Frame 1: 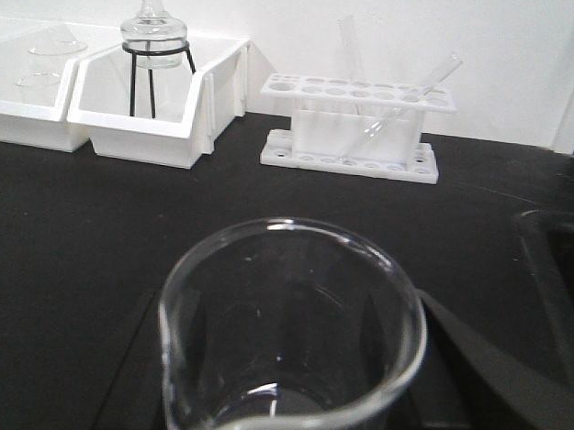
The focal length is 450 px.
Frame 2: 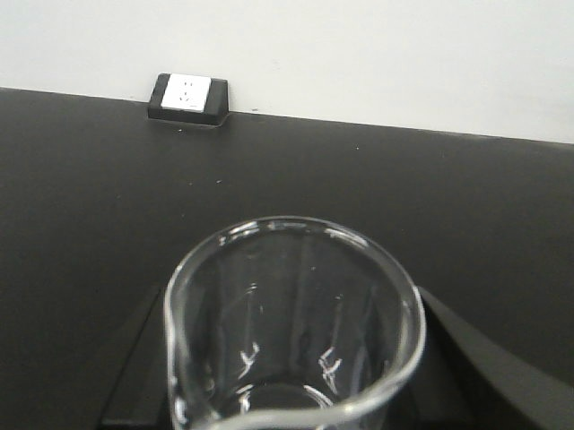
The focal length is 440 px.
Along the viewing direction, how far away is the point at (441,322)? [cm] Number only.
9.8

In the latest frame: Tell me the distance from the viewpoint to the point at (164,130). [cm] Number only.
86.0

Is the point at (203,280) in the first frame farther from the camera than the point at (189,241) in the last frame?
No

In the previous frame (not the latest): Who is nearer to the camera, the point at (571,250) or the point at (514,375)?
point at (514,375)

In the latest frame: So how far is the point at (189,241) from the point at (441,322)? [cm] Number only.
49.5

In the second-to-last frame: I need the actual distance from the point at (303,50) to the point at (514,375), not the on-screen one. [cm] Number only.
63.8

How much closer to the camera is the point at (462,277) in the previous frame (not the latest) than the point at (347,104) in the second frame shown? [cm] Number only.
51.5

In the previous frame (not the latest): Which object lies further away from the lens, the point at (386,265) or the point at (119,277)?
point at (119,277)

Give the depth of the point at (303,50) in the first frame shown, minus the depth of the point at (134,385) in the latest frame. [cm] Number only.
57.8

